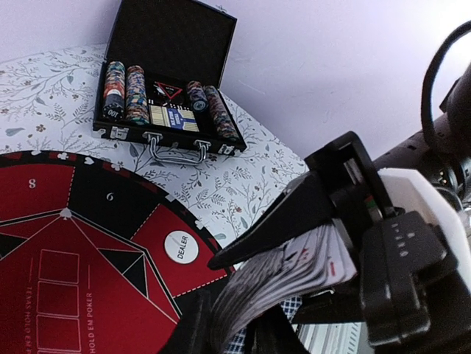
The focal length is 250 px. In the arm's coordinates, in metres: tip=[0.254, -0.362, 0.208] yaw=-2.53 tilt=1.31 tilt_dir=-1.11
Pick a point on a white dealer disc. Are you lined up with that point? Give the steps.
White dealer disc: pixel (180, 245)
Where the gripper would land, going straight down: (139, 343)
Gap right in the image ≈ 0.030 m
Gap up in the image ≈ 0.137 m
Image right, in the arm's axes = (cos(yaw), sin(yaw)) = (cos(-2.53), sin(-2.53)) = (-0.819, -0.574)
Image up, in the arm's axes = (-sin(yaw), cos(yaw)) = (0.574, -0.819)
Move = gap right × image right + gap up × image up = 0.030 × (-0.819, -0.574) + 0.137 × (0.574, -0.819) = (0.054, -0.129) m
Goal = tip + move = (0.254, -0.362) + (0.054, -0.129) = (0.308, -0.491) m
Distance to move = √(0.054² + (-0.129)²) = 0.140 m
Lined up (within 0.02 m)? 0.140 ≥ 0.02, so no
